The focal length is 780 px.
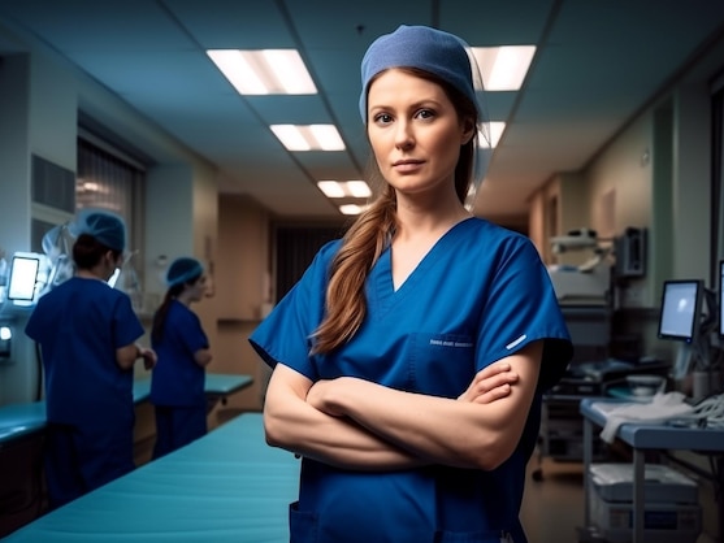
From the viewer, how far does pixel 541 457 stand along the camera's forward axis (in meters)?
5.43

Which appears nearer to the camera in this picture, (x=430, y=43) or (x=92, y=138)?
(x=430, y=43)

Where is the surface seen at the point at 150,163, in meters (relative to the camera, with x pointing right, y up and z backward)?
(-1.89, 0.97, -6.98)

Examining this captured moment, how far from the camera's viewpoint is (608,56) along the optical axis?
4.29 meters

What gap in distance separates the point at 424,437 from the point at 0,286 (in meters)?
3.33

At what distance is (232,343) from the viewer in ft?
34.0

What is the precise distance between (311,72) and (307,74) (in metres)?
0.07

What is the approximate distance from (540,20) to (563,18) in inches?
4.3

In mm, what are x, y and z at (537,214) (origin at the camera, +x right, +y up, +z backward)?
(2109, 680, -9324)

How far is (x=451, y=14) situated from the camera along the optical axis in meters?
3.72

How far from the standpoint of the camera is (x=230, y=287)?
34.0 ft

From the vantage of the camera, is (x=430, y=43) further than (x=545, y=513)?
No

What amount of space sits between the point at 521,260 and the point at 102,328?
2519 mm

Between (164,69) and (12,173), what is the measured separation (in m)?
1.09

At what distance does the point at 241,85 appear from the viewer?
486cm

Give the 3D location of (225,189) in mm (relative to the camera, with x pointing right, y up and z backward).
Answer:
(-1608, 973, -9209)

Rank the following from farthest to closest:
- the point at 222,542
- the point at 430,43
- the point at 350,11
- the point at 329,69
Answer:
the point at 329,69 → the point at 350,11 → the point at 222,542 → the point at 430,43

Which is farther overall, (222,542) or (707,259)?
(707,259)

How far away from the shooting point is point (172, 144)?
6.43 m

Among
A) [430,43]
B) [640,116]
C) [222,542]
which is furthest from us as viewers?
[640,116]

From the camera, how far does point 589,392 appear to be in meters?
4.80

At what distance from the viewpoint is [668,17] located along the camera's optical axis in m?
3.71

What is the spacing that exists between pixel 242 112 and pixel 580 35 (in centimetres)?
249
